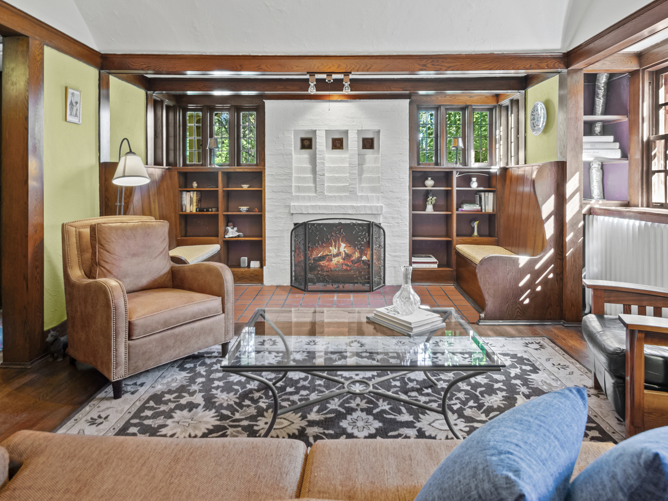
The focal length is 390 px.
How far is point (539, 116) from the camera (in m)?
3.740
